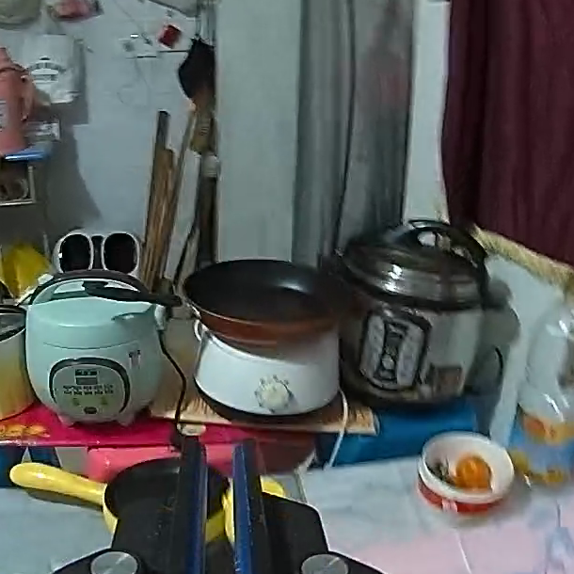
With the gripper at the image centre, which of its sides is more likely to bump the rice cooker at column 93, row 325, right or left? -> left
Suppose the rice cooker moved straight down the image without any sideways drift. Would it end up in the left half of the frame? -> yes
